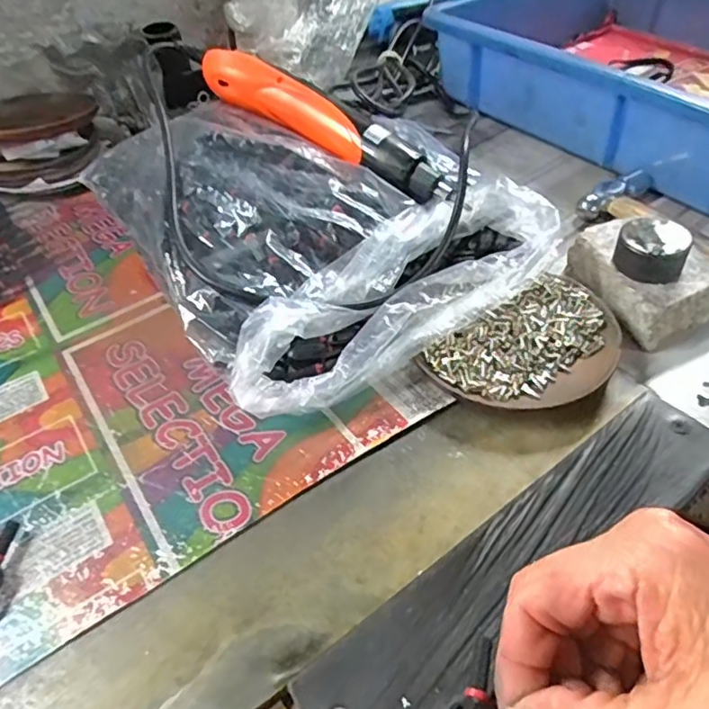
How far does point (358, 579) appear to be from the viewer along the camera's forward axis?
26.7 cm

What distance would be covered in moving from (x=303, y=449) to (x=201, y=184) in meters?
0.19

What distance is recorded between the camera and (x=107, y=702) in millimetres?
236

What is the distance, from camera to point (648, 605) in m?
0.16

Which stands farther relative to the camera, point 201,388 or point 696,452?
point 201,388

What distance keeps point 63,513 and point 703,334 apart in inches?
14.41

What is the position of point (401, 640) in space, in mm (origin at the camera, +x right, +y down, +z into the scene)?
(19, 112, 238)

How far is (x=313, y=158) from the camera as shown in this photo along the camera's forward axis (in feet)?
1.35

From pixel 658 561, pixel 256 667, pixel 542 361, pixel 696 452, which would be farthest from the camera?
pixel 542 361

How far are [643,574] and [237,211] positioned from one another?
302 mm

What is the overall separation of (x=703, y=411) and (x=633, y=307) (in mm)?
68

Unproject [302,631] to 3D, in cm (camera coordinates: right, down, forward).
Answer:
(-2.1, 11.4, 25.1)

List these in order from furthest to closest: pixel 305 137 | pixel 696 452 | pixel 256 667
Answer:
pixel 305 137 → pixel 696 452 → pixel 256 667

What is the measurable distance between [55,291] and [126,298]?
5.5 cm

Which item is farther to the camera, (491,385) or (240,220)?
(240,220)

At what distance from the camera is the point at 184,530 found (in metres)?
0.29

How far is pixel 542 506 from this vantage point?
0.901 ft

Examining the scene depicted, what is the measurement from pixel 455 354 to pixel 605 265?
0.12 meters

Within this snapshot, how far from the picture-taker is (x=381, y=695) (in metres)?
0.23

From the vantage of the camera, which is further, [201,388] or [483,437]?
[201,388]

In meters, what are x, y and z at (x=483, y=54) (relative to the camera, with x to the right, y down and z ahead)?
(0.111, -0.257, 0.520)

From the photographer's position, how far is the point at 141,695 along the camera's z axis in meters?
0.24

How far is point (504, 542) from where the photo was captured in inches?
10.37
